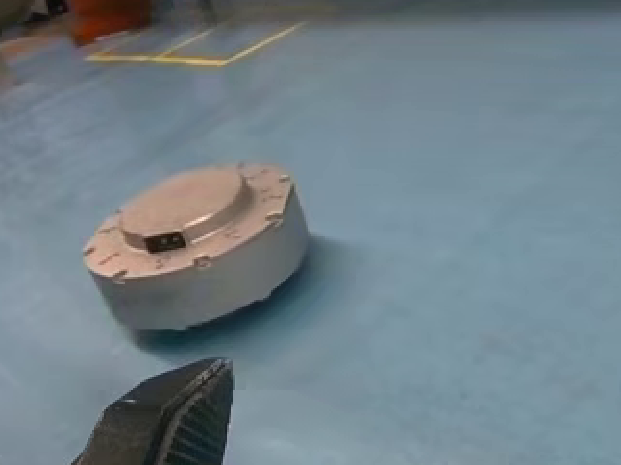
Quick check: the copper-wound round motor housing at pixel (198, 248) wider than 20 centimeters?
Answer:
no
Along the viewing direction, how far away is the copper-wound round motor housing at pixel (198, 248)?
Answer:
29.7 centimeters
